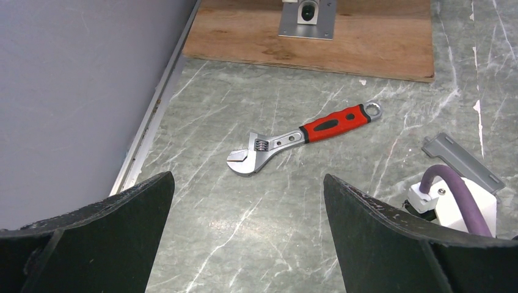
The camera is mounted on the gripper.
1. Which is closer to the hand's fingertips, the red-handled adjustable wrench at [247, 160] or the grey metal bracket at [321, 30]? Format: JSON
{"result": "red-handled adjustable wrench"}
2. Are my fingertips within 20 cm of the wooden board at [380, 47]? Format: JSON
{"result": false}
3. How far is the small grey plastic strip at [441, 148] laterally from where the fingertips are? (in centimeters) Format: JSON Positive means right.
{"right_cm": 27.4}
4. Estimate how much forward motion is left before the fingertips come level with the small grey plastic strip at [441, 148]. (in centimeters) Format: JSON
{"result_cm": 16.5}
